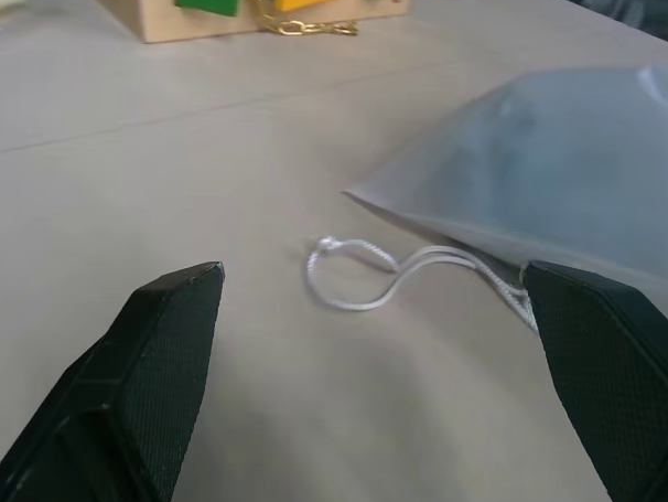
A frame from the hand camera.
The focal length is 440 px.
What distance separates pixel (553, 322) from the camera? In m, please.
0.087 m
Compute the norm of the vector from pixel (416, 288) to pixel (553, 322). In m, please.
0.100 m
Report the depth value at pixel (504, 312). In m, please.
0.185 m
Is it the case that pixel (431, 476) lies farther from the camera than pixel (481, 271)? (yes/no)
No
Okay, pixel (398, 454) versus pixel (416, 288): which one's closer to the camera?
Pixel (398, 454)
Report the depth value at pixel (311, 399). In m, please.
0.142 m
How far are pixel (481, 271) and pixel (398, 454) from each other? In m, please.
0.097 m
